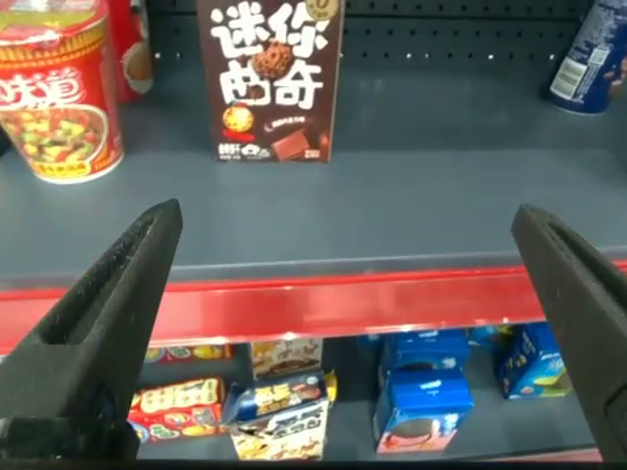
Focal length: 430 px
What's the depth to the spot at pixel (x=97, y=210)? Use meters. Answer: The spot at pixel (x=97, y=210) sits 0.278 m from the camera.
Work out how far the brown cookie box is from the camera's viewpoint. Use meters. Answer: From the viewpoint of this photo, the brown cookie box is 0.280 m away.
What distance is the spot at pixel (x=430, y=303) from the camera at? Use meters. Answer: The camera sees the spot at pixel (x=430, y=303) at a depth of 0.261 m.
